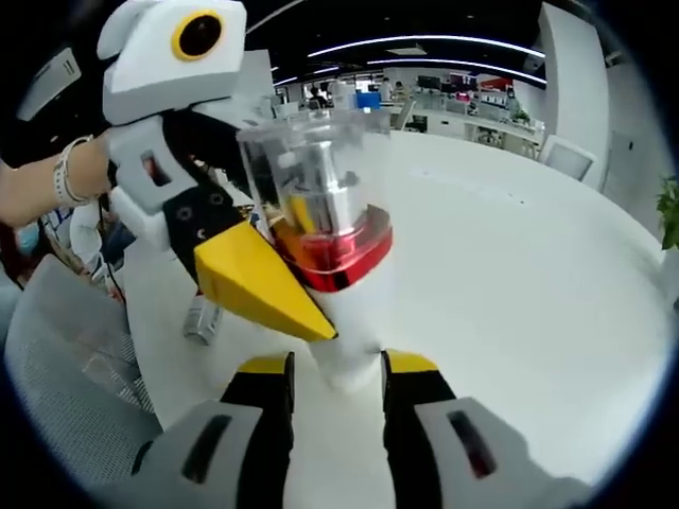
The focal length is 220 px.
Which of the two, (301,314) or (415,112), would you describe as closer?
(301,314)

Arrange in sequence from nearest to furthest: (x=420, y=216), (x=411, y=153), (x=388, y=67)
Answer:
(x=420, y=216) < (x=411, y=153) < (x=388, y=67)

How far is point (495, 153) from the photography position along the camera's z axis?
0.62 metres

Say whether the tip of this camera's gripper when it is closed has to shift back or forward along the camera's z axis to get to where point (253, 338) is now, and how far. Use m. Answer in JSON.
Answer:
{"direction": "forward", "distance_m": 0.056}

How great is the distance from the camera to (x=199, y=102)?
0.282 feet

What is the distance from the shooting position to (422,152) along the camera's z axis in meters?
0.60

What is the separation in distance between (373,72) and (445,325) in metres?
6.14

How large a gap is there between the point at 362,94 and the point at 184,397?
3.19m

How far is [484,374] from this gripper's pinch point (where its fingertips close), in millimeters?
112

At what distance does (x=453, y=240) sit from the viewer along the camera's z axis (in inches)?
10.25

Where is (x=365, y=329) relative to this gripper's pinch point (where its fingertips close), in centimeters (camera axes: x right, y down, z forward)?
(0.0, -2.4, -3.9)

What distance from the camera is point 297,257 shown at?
6.7 cm

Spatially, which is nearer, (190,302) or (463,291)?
(463,291)

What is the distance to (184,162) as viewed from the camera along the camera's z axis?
7.0 cm

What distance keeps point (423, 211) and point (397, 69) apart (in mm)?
5790

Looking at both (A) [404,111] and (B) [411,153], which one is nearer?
(B) [411,153]

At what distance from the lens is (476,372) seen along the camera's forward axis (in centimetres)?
13.2

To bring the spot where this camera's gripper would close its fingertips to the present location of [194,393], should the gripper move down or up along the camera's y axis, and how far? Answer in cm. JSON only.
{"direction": "down", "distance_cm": 6.9}

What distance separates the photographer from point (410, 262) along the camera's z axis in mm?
238

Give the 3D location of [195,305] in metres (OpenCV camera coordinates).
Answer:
(-0.138, 0.052, 0.182)

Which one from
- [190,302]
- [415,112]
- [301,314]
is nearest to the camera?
[301,314]

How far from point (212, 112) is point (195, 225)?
0.267 feet

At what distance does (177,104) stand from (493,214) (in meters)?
0.41

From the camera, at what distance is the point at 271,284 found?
6.3 centimetres

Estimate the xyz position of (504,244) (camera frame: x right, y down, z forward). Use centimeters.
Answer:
(22.5, -1.2, 24.0)

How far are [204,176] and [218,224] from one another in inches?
1.02

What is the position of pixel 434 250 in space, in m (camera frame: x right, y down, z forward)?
(0.115, -0.003, 0.248)
